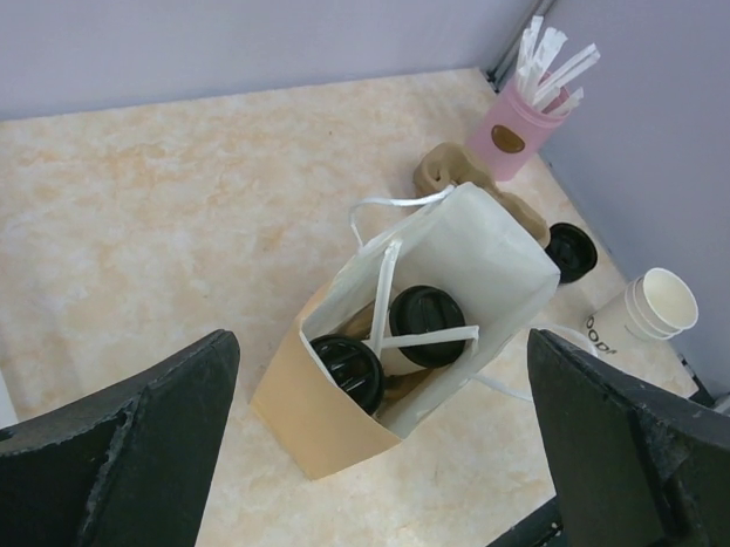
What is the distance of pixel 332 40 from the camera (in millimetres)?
778

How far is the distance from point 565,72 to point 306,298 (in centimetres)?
52.8

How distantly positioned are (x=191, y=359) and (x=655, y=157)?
2.952ft

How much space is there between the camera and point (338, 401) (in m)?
0.356

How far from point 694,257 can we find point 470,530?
57.7 centimetres

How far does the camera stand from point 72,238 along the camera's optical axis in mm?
595

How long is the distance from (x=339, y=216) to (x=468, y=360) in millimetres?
347

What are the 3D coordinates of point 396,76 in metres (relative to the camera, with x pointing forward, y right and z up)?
(0.908, 0.057, 0.354)

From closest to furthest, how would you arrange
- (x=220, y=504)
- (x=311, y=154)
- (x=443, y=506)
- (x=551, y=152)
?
(x=220, y=504) < (x=443, y=506) < (x=311, y=154) < (x=551, y=152)

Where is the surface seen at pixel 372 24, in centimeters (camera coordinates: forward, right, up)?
(78.5, 1.1, 38.8)

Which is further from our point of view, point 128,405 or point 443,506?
point 443,506

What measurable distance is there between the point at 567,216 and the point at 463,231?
1.581 feet

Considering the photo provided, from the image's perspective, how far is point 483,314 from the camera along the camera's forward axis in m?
0.526

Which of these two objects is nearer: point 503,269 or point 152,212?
point 503,269

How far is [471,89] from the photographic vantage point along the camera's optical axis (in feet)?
3.147

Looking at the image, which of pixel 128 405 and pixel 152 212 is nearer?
pixel 128 405

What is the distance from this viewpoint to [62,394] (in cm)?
51.9

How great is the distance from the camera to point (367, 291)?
0.530m

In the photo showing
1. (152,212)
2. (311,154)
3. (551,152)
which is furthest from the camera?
(551,152)

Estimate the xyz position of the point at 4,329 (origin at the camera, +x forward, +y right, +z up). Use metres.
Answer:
(0.529, -0.373, -0.058)

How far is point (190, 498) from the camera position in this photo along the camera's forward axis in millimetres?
113

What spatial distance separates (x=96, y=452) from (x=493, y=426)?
2.065 ft

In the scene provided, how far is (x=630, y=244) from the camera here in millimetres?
902
